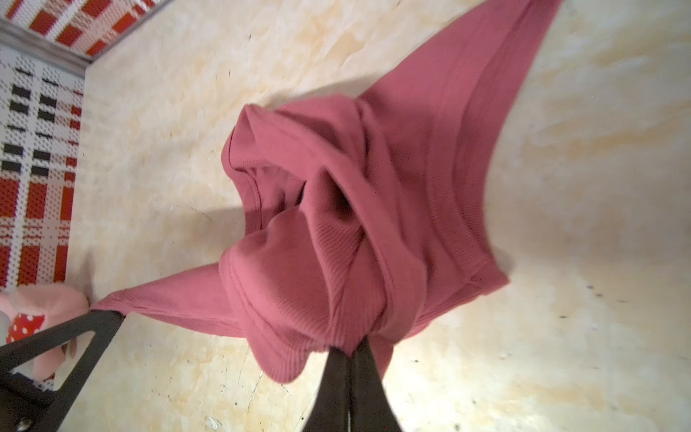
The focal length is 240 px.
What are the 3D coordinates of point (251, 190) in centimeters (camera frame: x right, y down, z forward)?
(-10.3, -2.3, 26.2)

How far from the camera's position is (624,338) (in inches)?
5.47

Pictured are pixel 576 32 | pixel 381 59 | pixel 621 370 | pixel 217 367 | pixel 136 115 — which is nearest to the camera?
pixel 621 370

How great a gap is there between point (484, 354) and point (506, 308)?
0.03 metres

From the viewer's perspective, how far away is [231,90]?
31.3cm

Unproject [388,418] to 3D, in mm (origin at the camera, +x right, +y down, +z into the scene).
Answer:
(11, 48, 60)

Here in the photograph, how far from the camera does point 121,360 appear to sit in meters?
0.35

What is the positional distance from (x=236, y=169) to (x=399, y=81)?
0.18 metres

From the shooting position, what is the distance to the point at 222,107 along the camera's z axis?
1.036ft

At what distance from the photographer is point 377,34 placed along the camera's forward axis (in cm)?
23.0

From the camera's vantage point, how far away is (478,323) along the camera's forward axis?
0.17 metres

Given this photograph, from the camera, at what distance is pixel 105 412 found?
0.35m

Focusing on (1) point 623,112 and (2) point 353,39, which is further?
(2) point 353,39

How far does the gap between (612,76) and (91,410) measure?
0.69 m

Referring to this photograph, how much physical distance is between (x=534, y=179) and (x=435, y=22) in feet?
0.48

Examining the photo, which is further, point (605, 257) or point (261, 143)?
point (261, 143)

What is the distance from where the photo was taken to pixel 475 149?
178mm
